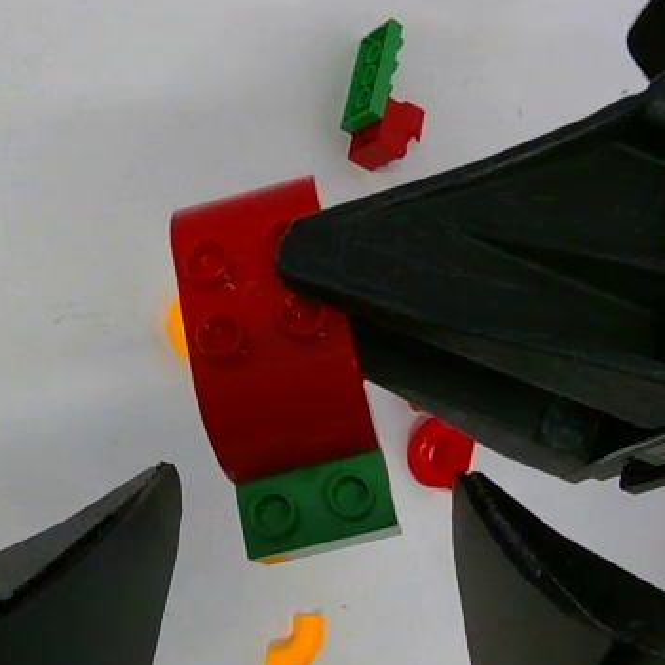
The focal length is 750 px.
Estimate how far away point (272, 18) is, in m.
0.43
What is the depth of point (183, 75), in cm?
39.6
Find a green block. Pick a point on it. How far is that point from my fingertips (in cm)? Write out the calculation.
Where the fingertips would meet: pixel (313, 480), depth: about 14.9 cm
Green block: pixel (369, 94), depth: about 43.0 cm
Forward = object depth - fingertip depth = 43.0 - 14.9 = 28.1 cm
Right of the fingertips: about 2.1 cm
Down from the fingertips: about -19.1 cm
Distance = sqrt(forward^2 + right^2 + down^2) = sqrt(28.1^2 + 2.1^2 + (-19.1)^2) = 34.0 cm
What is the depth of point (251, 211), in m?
0.15
